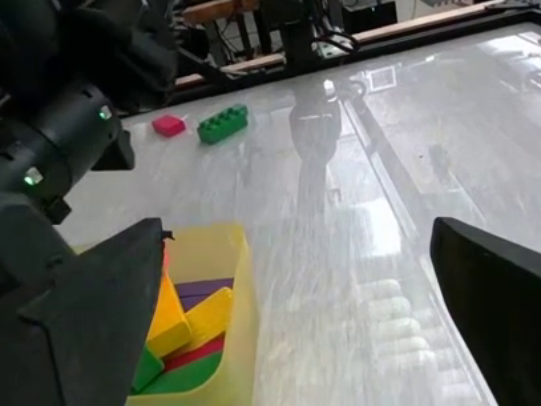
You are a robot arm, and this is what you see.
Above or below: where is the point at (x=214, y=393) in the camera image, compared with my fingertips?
The point at (x=214, y=393) appears below the fingertips in the camera image.
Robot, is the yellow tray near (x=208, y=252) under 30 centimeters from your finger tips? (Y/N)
Y.
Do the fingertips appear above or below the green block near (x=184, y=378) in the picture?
In the picture, the fingertips are above the green block near (x=184, y=378).
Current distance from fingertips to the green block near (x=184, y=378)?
Estimated at 6.5 inches.
